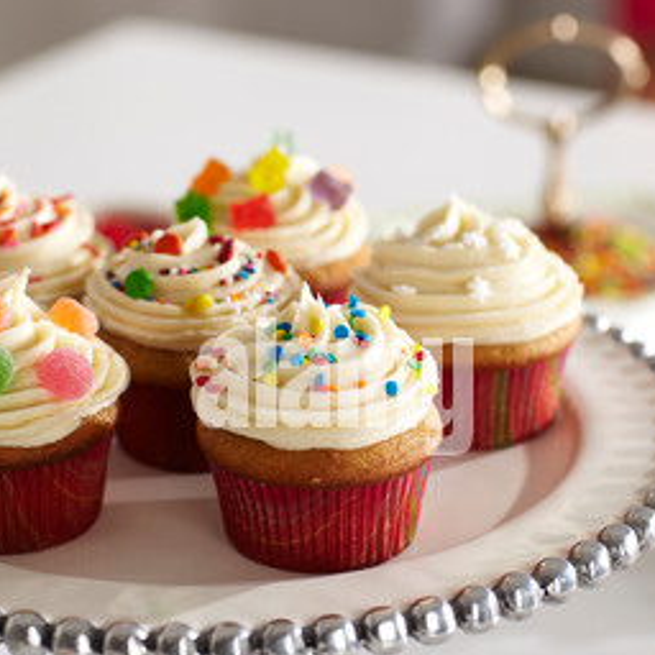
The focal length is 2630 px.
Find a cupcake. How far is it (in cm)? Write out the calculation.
Pixel: (318, 436)
Endpoints: (303, 290), (333, 571)
Size in pixels = √((333 - 303)² + (571 - 290)²) = 283 px
Real size ≈ 7.9 cm
Depth = focal length × real size / size in pixels = 2630 × 7.9 / 283 = 73.4 cm
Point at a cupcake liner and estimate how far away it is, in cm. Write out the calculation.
Pixel: (321, 520)
Endpoints: (223, 520), (418, 520)
Size in pixels = 418 - 223 = 195 px
Real size ≈ 5.4 cm
Depth = focal length × real size / size in pixels = 2630 × 5.4 / 195 = 72.8 cm
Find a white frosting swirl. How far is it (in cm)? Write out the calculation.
Pixel: (315, 379)
Endpoints: (193, 382), (436, 374)
Size in pixels = √((436 - 193)² + (382 - 374)²) = 243 px
Real size ≈ 6.7 cm
Depth = focal length × real size / size in pixels = 2630 × 6.7 / 243 = 72.5 cm
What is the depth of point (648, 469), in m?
0.760
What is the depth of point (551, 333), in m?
0.798
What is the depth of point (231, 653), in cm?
67.7
